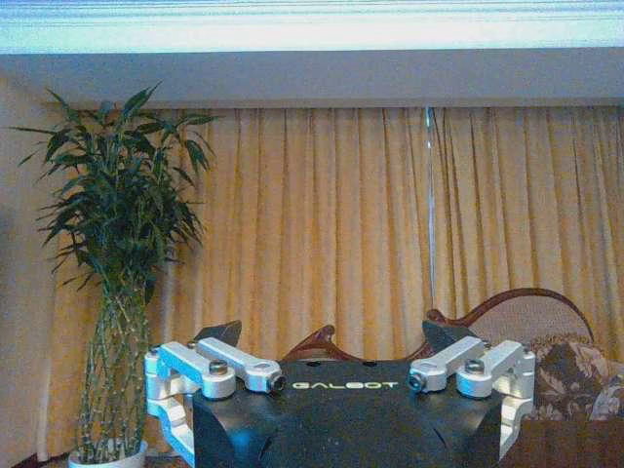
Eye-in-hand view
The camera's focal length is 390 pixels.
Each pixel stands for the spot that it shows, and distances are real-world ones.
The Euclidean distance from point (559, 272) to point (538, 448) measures 2.28 m.
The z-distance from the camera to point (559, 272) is 2.56 m.
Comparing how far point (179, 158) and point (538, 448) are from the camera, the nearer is point (538, 448).
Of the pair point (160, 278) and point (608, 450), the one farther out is point (160, 278).
